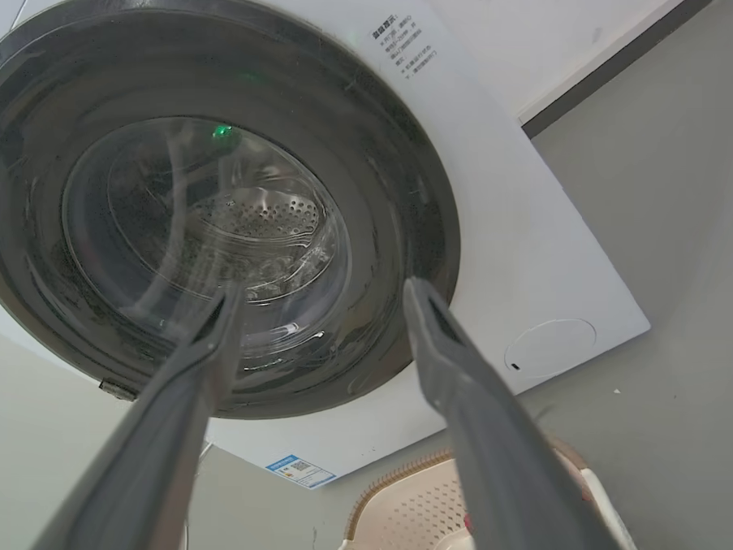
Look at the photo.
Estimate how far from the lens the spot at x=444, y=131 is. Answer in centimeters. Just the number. 35.6
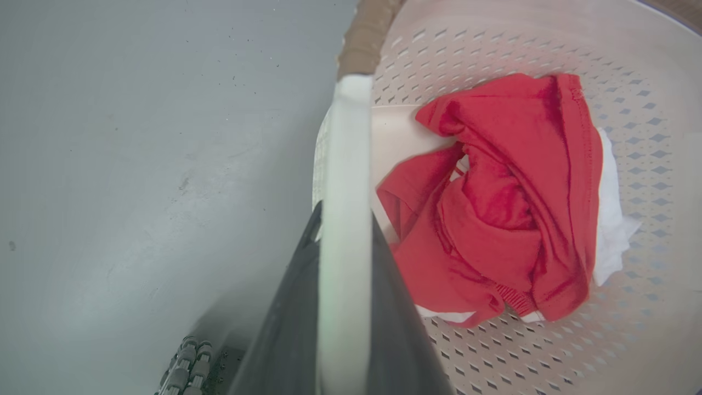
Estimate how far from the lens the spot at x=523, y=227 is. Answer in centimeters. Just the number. 21.7
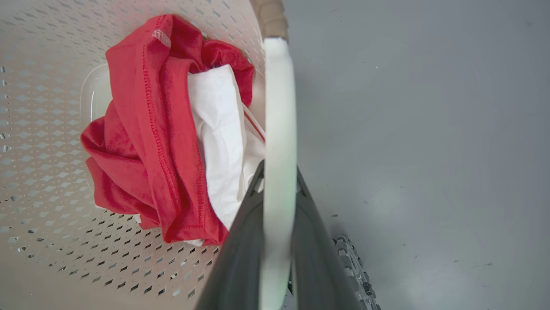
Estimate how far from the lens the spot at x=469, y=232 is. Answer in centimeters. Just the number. 21.6
